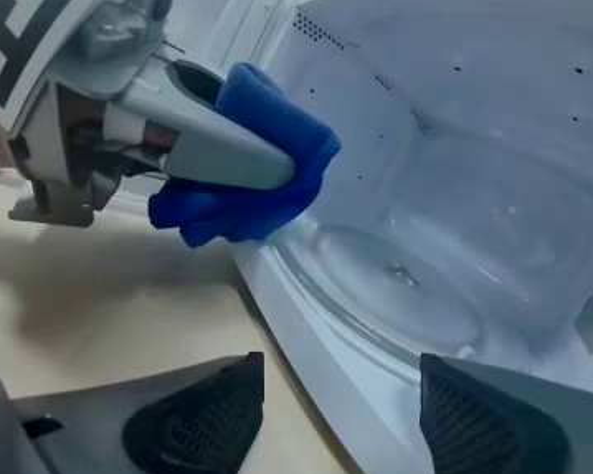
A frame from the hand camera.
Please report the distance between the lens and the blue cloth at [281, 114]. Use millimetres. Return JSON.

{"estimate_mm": 128}

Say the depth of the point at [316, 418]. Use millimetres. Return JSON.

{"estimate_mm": 120}

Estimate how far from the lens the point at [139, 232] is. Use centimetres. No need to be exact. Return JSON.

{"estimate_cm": 21}

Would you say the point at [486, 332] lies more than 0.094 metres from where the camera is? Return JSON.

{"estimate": true}

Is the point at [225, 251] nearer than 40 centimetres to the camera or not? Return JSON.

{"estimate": true}

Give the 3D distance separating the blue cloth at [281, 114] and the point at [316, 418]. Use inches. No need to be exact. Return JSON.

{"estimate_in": 7}

